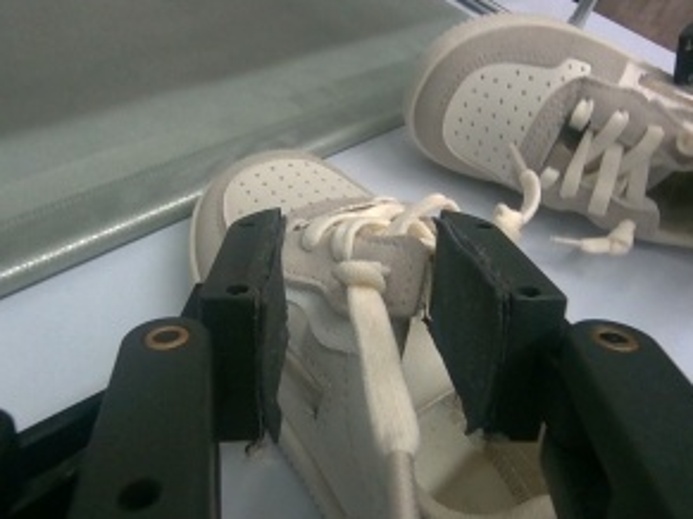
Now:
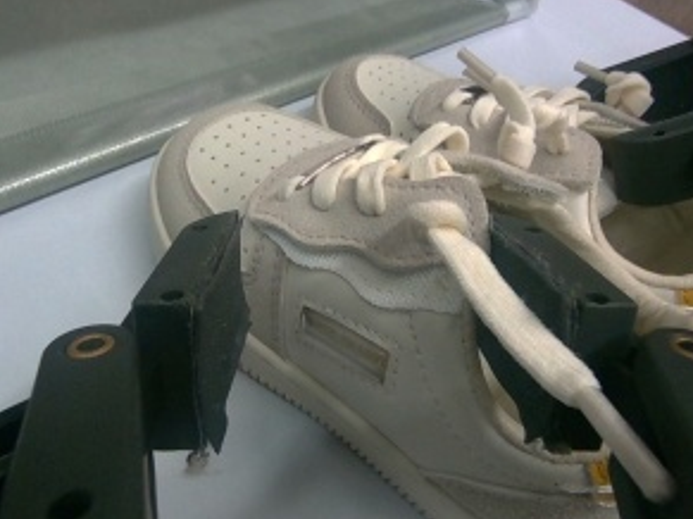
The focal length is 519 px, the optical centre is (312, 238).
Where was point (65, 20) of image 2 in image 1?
[157, 73]
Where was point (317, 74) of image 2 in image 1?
[381, 118]
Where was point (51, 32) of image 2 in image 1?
[147, 84]
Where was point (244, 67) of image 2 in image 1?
[315, 112]
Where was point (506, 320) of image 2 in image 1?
moved
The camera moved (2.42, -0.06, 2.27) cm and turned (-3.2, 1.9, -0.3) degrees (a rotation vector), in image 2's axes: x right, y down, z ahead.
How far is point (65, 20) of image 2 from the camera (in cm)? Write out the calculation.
In image 1: (157, 73)
Lens distortion: small
Corrected for the turn = (157, 73) rotated by (3.2, -1.9, 0.3) degrees = (136, 38)
Shift in x = 136 − 65 = 71 px
Pixels from centre = 136 − 312 = -176 px
Depth = (focal length × move right − pixels from centre × move ahead) ÷ shift = (519 × 2.42 − (-176) × 2.27) ÷ 71 = (1255.98 − (-399.52)) ÷ 71 = 1655.5 ÷ 71 = 23.3 cm
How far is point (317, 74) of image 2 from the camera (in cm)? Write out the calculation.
In image 1: (381, 118)
Lens distortion: small
Corrected for the turn = (381, 118) rotated by (3.2, -1.9, 0.3) degrees = (365, 88)
Shift in x = 365 − 317 = 48 px
Pixels from centre = 365 − 312 = 53 px
Depth = (focal length × move right − pixels from centre × move ahead) ÷ shift = (519 × 2.42 − 53 × 2.27) ÷ 48 = (1255.98 − 120.31) ÷ 48 = 1135.67 ÷ 48 = 23.7 cm
